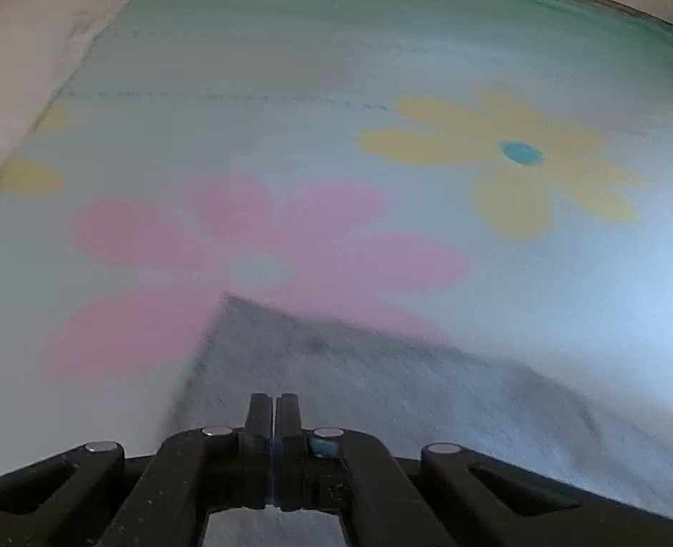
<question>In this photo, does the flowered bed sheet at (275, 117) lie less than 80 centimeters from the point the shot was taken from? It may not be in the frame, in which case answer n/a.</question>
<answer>yes</answer>
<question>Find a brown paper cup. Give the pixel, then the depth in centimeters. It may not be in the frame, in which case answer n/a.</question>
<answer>n/a</answer>
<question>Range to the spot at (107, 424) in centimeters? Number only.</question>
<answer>29.5</answer>
